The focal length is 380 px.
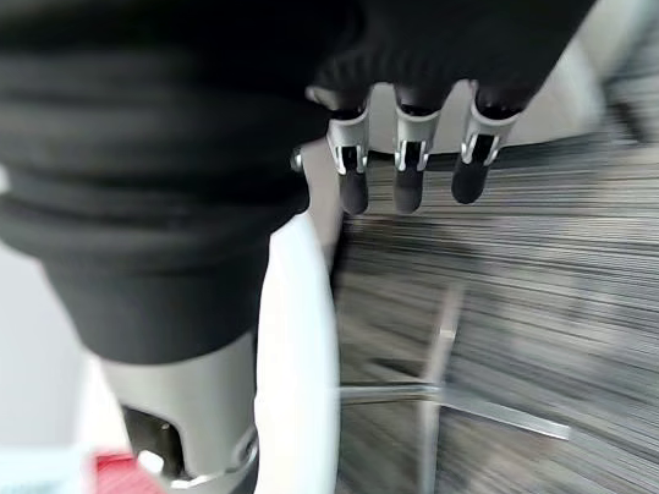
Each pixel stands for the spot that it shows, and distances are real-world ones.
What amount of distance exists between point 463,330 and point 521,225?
0.23m

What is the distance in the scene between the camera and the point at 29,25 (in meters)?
0.04

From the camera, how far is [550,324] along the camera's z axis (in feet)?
2.10

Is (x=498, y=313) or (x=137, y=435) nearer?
(x=137, y=435)

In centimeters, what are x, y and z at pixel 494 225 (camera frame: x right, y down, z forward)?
(32.6, -4.2, 76.0)

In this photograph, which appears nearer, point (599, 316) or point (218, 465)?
point (218, 465)

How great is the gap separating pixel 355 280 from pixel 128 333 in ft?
3.11

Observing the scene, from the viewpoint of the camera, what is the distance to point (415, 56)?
0.225 feet

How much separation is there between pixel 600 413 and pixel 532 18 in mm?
684

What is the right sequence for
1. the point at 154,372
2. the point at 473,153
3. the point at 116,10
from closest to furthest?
the point at 116,10 → the point at 154,372 → the point at 473,153

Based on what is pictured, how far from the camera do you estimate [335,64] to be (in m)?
0.07

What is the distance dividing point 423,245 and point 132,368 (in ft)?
2.75

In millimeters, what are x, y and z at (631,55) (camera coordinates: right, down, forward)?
(495, -312, 650)

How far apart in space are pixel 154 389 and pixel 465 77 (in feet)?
0.28

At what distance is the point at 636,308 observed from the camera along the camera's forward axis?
1.845 feet

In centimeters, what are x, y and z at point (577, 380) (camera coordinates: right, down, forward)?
(39.4, 21.2, 58.8)

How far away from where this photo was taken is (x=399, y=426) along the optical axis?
799 mm

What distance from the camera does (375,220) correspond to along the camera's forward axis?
1.00m

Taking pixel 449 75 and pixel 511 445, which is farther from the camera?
pixel 511 445

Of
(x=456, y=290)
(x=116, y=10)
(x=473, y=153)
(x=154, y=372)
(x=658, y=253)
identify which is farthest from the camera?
(x=456, y=290)

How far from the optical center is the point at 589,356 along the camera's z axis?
586mm

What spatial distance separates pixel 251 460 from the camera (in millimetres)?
97

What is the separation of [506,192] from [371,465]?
2.143ft
